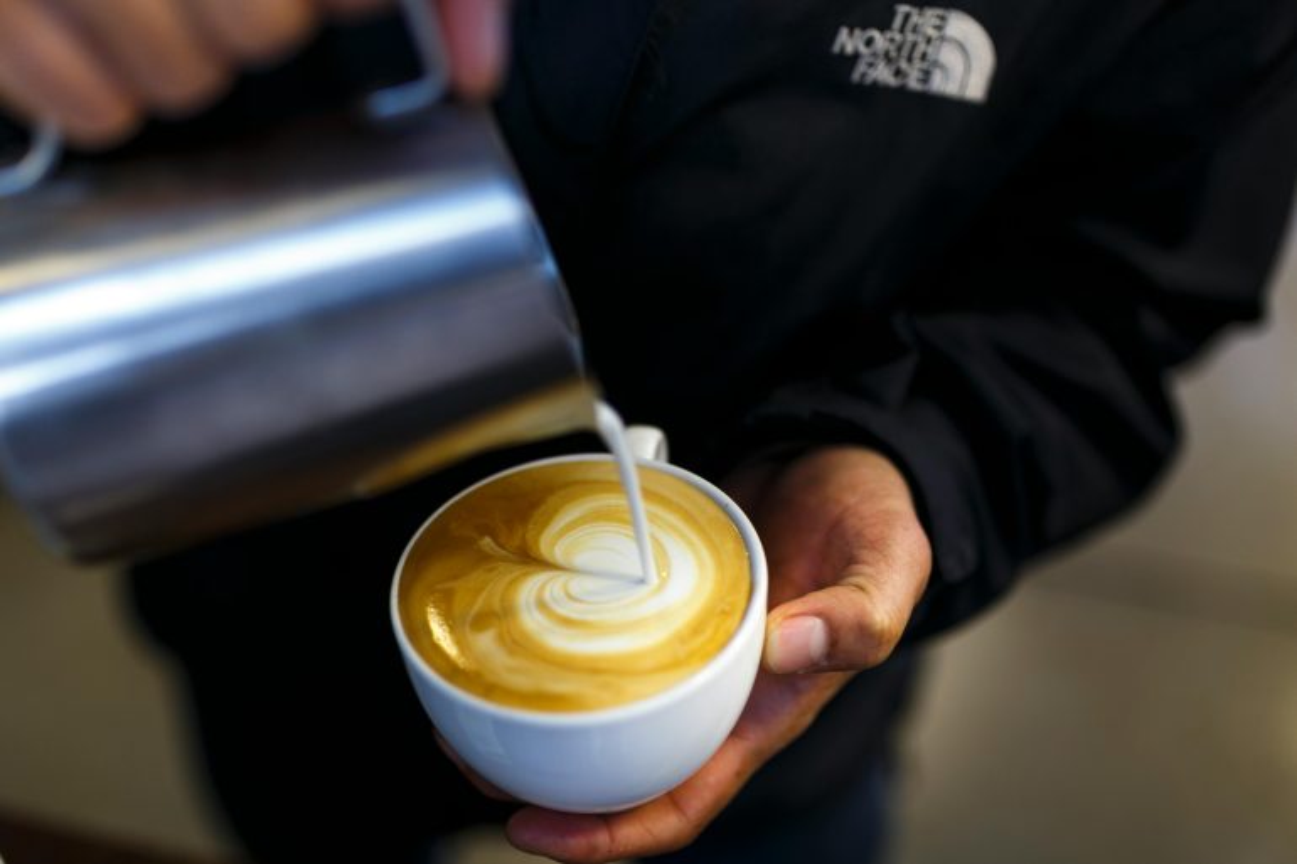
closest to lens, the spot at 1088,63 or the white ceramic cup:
The white ceramic cup.
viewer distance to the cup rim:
41.1cm.
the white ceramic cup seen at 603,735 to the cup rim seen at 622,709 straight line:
0.8cm.
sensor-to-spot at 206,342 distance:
38.2cm.
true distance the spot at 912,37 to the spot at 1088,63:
6.8cm.
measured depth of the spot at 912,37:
48.9cm.
